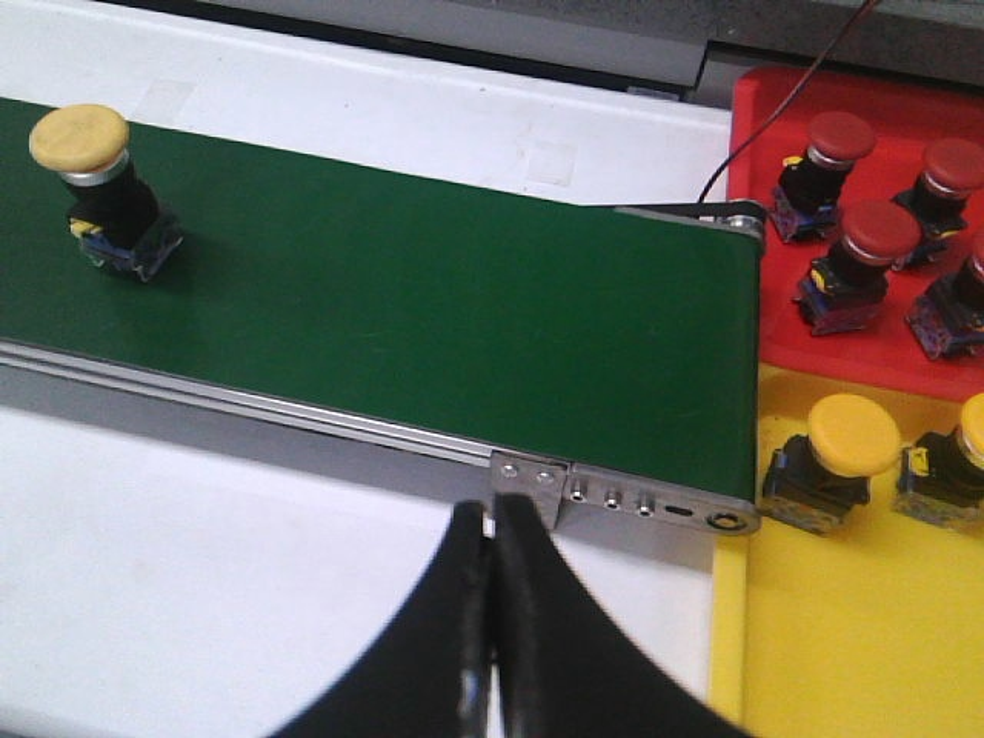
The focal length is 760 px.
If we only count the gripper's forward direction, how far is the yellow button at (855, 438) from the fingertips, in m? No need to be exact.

0.19

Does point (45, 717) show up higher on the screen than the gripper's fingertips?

No.

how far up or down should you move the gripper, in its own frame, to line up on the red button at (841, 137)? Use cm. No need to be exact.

up by 3

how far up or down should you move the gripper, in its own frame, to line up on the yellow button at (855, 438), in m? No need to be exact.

down by 0.07

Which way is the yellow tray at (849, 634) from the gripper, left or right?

right

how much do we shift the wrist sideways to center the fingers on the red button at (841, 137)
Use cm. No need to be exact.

right by 19

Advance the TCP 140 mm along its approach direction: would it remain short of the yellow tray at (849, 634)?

Yes.

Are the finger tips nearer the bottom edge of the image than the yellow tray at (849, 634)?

No.

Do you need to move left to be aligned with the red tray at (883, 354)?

No.

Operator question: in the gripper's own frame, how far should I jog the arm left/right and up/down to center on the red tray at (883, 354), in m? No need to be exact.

right by 0.22 and down by 0.08

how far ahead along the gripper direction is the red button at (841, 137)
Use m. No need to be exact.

0.34

